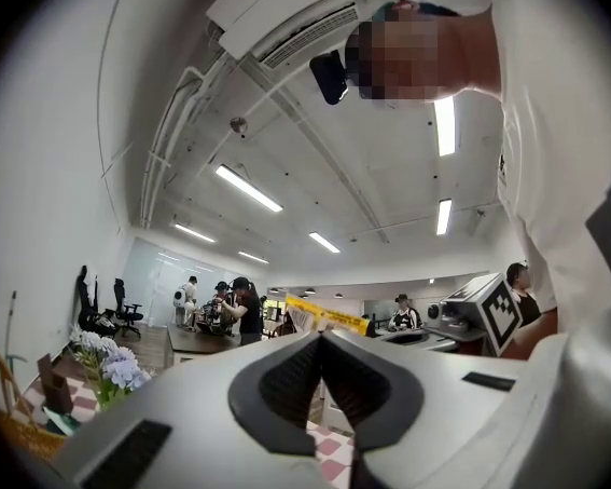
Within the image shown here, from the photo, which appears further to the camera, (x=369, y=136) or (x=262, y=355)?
(x=369, y=136)

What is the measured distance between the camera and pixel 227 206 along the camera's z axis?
406.6 cm

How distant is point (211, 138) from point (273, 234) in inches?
134.30

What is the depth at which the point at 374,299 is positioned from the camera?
457.4cm

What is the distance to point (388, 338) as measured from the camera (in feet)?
0.555

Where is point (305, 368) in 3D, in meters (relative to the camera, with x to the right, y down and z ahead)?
(-0.001, 0.072, 0.081)

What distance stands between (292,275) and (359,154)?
445.8cm

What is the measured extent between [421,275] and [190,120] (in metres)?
5.538

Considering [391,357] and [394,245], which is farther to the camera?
[394,245]

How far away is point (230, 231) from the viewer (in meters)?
4.983

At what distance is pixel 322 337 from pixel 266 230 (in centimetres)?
515.6

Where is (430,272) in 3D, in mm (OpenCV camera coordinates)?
(3246, 713, 3551)

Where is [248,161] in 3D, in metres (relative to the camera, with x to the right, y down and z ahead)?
(-1.031, -1.490, 2.705)

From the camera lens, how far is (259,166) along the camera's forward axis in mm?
2810

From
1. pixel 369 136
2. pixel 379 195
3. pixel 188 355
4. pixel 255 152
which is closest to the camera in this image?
pixel 188 355

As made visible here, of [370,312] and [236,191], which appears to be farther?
[370,312]

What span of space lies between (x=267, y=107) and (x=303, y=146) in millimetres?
768

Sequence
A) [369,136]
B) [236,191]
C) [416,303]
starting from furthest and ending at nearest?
[416,303] > [236,191] > [369,136]

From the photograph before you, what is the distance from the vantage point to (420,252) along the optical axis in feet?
12.589

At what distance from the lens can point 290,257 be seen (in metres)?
6.014

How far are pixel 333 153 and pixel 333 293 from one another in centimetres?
425.4

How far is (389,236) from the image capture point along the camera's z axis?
14.390ft

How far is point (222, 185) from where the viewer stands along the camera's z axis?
3305 millimetres
